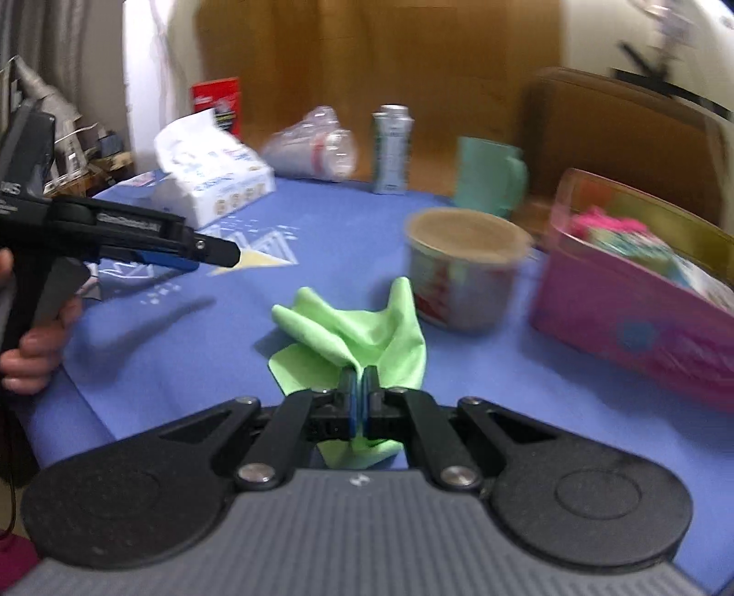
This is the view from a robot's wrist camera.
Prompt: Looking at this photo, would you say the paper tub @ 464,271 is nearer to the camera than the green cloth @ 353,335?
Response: No.

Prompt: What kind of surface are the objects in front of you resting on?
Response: A blue cloth with white patterns

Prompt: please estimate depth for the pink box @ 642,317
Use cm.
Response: 15.0 centimeters.

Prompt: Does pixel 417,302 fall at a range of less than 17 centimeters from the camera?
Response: No.

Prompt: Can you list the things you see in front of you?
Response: I can see a light green cloth, a round tub with a tan lid, a pink open box, a green mug, a can, a clear plastic-wrapped item, a white box with tissue sticking out, and a red packet.

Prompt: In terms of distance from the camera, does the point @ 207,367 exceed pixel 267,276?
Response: No.

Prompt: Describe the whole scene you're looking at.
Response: My black gripper is pointing at a crumpled light green cloth, with a lidded tub and an open pink box of mixed items to the right. Behind them are a mug, a can, a plastic-wrapped item, a tissue box and a red packet, with brown wooden panels in the background. At the left, a person's hand is holding a black device.

